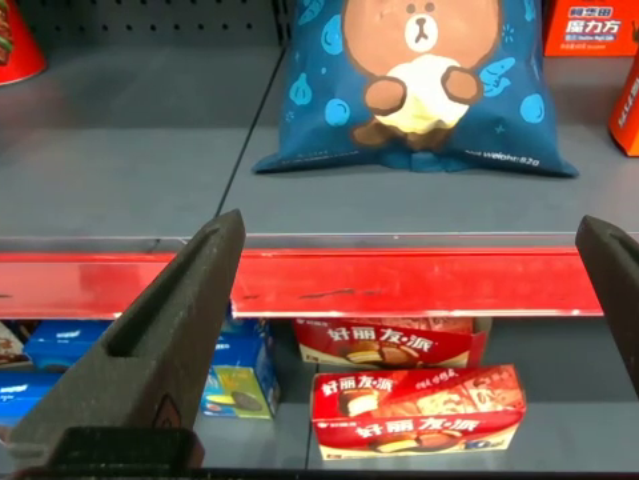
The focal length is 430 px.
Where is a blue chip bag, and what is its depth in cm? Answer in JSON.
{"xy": [418, 95], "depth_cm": 23.6}
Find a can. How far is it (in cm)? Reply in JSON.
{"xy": [1, 59], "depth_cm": 37.9}
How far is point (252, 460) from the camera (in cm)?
53.7
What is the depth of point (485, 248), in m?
0.243
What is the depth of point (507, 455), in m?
0.553
